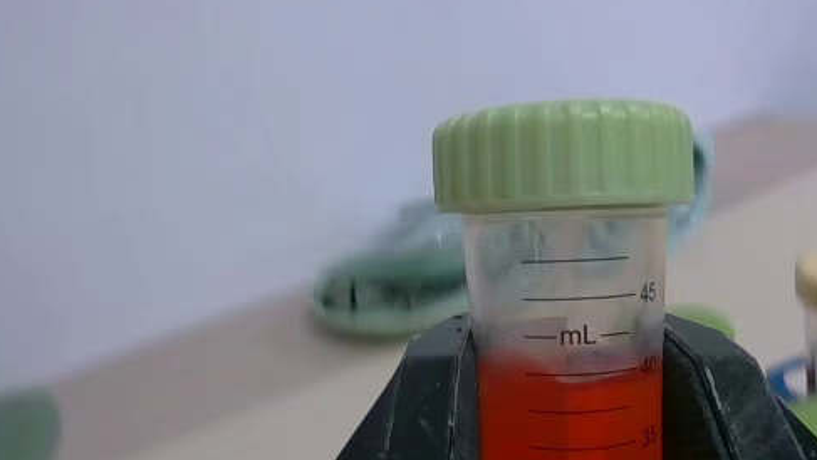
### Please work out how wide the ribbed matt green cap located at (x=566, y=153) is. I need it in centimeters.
1.2 centimeters

